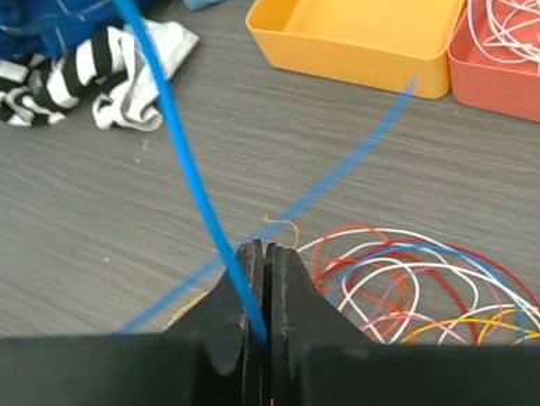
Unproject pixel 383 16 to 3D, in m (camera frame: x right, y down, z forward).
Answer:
(0.106, -0.176, 0.509)

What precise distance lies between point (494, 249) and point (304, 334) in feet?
1.117

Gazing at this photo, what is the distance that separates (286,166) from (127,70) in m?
0.209

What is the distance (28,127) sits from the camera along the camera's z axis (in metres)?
0.614

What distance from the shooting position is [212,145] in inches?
20.26

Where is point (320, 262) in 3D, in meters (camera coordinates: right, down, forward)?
(0.040, 0.047, 0.429)

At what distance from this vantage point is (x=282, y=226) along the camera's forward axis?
0.454m

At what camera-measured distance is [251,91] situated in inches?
20.73

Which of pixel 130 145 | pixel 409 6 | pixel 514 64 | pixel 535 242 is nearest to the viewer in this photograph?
pixel 535 242

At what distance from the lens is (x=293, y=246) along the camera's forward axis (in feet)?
1.456

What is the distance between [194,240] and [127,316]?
8.5 centimetres

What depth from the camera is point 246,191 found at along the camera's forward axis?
1.578ft

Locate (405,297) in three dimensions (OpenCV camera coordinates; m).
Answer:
(0.098, 0.069, 0.394)

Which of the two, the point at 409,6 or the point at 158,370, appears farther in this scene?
the point at 409,6

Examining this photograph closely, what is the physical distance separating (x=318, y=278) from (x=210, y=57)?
0.271m

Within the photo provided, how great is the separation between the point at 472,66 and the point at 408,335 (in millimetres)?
198

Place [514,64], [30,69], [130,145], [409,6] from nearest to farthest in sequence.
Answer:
[514,64]
[409,6]
[130,145]
[30,69]

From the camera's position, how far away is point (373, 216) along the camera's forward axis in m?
0.431

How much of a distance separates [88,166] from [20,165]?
0.303 ft

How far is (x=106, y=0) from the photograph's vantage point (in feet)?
1.907

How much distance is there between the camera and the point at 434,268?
1.300 ft

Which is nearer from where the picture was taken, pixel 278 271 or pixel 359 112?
pixel 278 271

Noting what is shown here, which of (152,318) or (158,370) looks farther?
(152,318)
